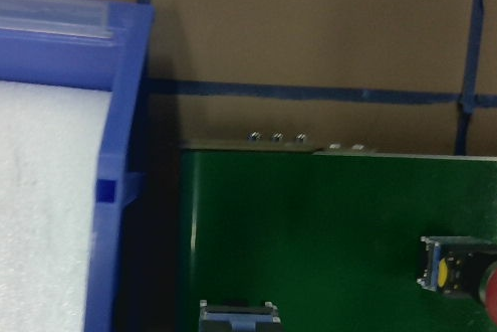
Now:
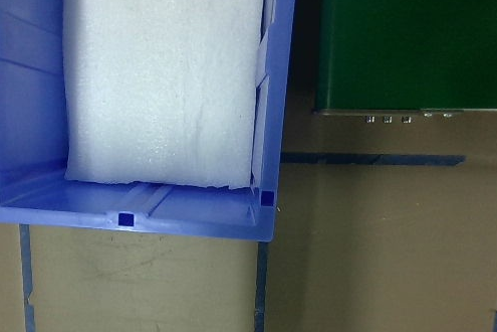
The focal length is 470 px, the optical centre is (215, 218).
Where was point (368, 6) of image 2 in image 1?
[227, 279]
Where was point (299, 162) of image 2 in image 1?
out of view
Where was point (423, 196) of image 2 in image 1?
out of view
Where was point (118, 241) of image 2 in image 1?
out of view
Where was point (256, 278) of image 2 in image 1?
out of view
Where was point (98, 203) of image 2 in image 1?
out of view
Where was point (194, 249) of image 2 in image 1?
out of view
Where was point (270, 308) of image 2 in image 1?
out of view
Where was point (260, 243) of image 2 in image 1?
out of view
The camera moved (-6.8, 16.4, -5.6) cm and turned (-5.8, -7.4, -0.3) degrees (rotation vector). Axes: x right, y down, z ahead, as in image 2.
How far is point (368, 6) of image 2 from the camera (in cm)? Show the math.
Match in image 1: (227, 279)
Lens distortion: small
With the camera's turn undone = (227, 279) rotated by (5.8, 7.4, 0.3) degrees = (288, 232)
Parallax in y = 232 - 6 = 226 px
Pixels from centre = 232 - 218 = 14 px
Depth = (focal length * move down - pixels from centre * move ahead) / parallax = (470 * 16.4 - 14 * (-5.6)) / 226 = (7708 - (-78.4)) / 226 = 7786.4 / 226 = 34.5 cm
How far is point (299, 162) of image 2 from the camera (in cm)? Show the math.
Match in image 1: out of view, so can't triangulate
Depth by eye ~ 45.3 cm
